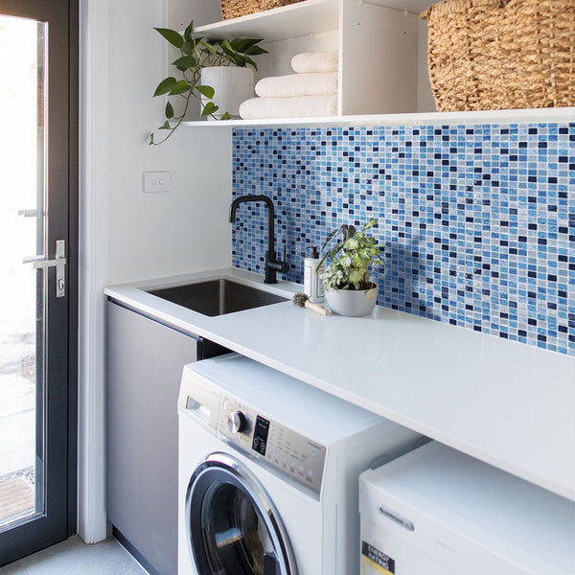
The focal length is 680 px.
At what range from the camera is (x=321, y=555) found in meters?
1.49

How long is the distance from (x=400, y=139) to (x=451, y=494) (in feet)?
3.82

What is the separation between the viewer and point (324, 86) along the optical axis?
6.47 feet

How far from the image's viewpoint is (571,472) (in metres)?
1.18

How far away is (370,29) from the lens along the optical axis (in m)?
1.92

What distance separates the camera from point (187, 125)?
8.41ft

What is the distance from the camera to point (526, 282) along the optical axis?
1.86 meters

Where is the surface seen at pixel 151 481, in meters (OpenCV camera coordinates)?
(-0.45, 0.65, 2.28)

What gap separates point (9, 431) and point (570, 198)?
1971 mm

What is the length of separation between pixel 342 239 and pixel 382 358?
0.76 m

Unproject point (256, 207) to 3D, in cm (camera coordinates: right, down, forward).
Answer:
(-13, -32, 276)

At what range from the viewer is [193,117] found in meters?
2.66

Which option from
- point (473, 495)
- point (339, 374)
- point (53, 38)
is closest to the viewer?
point (473, 495)

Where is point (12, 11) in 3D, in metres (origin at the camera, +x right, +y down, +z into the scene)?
(-0.88, -0.88, 2.19)

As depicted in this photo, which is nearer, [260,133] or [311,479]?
[311,479]

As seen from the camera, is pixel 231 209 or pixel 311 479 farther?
pixel 231 209

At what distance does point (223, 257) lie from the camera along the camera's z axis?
2887mm

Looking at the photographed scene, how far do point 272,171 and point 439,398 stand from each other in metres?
1.40

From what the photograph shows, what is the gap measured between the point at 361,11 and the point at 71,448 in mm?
1826

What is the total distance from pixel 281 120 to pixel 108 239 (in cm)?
81

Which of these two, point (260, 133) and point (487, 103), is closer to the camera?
point (487, 103)

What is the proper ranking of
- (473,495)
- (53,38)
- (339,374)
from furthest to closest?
(53,38), (339,374), (473,495)

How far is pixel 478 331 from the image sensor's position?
200 centimetres
